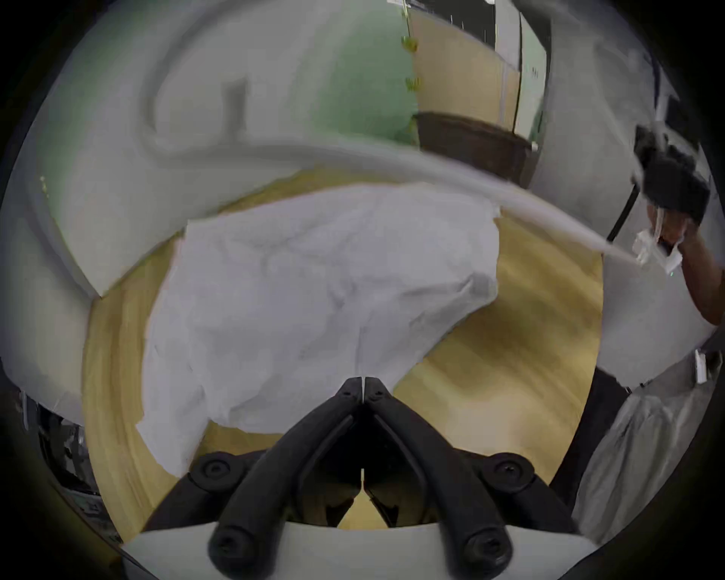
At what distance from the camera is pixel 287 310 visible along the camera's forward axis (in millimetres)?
230

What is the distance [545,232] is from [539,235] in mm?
31

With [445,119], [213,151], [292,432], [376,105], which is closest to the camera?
[292,432]

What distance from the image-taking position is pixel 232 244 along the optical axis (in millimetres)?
309

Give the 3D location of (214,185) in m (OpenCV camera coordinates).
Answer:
(-0.338, -0.241, 0.375)

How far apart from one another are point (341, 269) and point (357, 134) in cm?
51.6

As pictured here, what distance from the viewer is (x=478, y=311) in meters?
0.223

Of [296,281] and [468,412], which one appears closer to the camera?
[468,412]

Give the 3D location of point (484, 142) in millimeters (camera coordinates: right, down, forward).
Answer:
(290, -354, 380)

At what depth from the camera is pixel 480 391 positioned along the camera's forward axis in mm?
169

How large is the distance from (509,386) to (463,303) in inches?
4.18

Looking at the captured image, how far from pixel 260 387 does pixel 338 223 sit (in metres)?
0.256

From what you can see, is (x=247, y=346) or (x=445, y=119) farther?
(x=445, y=119)

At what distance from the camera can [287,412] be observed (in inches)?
6.41

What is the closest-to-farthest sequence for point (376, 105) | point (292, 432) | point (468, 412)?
1. point (292, 432)
2. point (468, 412)
3. point (376, 105)

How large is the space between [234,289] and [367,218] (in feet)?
0.742

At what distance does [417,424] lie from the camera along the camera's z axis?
0.068 meters

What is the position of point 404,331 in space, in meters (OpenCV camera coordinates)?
(0.042, 0.041, 0.211)

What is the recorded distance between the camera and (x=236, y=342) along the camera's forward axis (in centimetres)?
20.5

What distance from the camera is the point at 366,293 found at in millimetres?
241

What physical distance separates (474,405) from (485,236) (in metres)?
0.258

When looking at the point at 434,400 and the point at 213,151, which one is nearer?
the point at 434,400

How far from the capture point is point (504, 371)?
0.178 m
